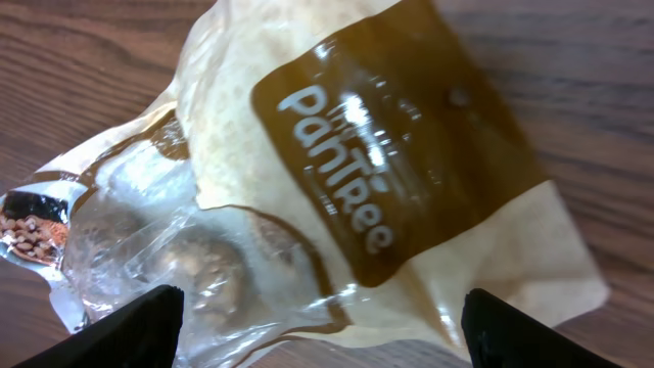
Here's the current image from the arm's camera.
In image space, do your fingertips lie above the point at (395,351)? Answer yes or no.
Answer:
yes
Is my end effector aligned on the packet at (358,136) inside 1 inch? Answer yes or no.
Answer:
no
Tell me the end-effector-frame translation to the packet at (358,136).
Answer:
right by 1.0 cm, up by 4.4 cm, forward by 2.0 cm
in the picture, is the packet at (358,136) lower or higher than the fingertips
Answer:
higher
